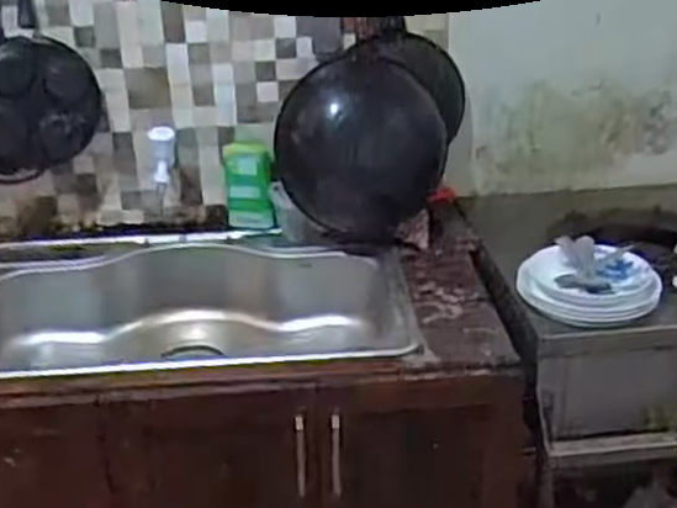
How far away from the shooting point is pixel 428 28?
1.77m

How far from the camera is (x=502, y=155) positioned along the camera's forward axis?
1.86 meters

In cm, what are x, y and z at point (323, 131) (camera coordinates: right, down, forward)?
(-2.8, -23.1, 168.2)

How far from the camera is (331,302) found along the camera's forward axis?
178.4cm

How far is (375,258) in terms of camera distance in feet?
5.58

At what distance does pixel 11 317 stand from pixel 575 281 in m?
1.06

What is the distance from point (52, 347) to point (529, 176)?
3.359ft

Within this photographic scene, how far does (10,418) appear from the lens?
1.43 meters

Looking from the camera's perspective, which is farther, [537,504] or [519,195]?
[519,195]

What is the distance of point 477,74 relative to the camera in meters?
1.80

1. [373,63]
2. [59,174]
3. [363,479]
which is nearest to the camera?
[363,479]

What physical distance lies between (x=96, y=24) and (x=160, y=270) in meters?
0.50

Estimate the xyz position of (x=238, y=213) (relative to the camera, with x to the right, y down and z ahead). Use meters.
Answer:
(-0.203, -0.082, 1.815)

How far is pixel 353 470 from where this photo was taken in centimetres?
143.2

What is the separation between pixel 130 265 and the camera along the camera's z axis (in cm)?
180.2

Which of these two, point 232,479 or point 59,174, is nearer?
point 232,479

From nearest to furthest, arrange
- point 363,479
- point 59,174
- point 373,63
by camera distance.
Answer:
point 363,479, point 373,63, point 59,174

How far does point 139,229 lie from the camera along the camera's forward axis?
187.4 centimetres

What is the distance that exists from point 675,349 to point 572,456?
9.38 inches

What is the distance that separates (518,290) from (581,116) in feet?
1.61

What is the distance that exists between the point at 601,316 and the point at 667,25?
2.271 ft

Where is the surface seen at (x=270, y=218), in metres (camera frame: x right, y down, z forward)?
(-0.137, -0.071, 1.808)

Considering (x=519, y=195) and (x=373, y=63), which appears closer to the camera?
(x=373, y=63)
